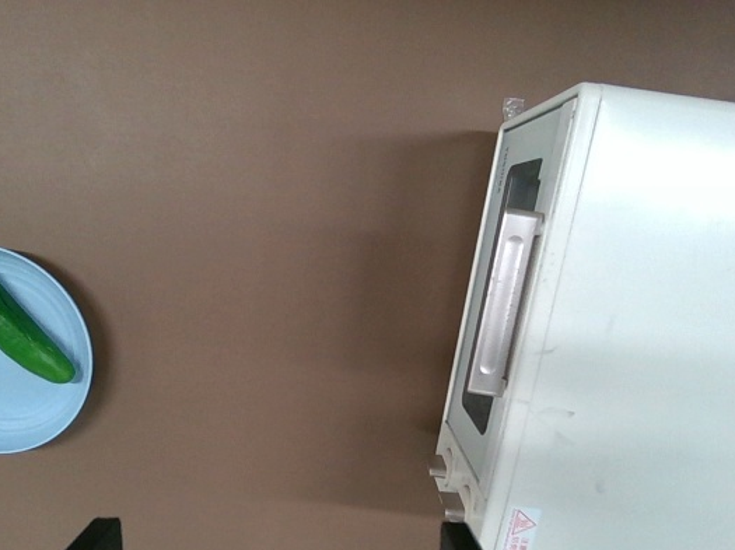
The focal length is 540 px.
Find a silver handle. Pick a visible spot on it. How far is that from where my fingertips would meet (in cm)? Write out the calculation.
Where the fingertips would meet: at (291, 522), depth ~ 15.5 cm
Silver handle: at (520, 224), depth ~ 36.6 cm
Ahead = object depth - fingertip depth = 36.6 - 15.5 = 21.1 cm
Right of the fingertips ~ 14.2 cm
Down from the fingertips ~ -13.0 cm
Total distance = sqrt(ahead**2 + right**2 + down**2) = sqrt(21.1**2 + 14.2**2 + (-13.0)**2) = 28.6 cm
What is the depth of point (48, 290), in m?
0.555
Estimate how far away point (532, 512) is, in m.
0.394
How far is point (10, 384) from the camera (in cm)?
58.3
